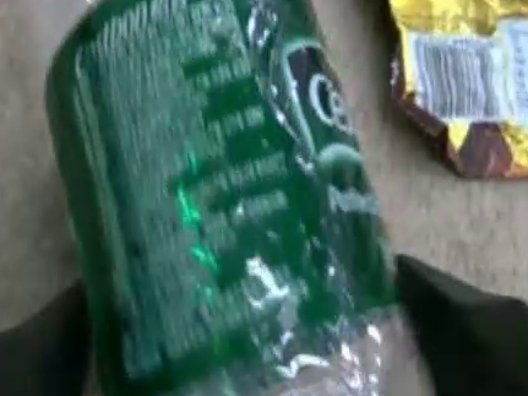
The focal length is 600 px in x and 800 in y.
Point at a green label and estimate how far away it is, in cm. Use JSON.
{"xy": [224, 205], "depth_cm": 9.5}
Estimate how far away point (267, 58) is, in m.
0.100
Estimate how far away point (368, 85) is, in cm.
20.1
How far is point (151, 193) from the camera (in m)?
0.098
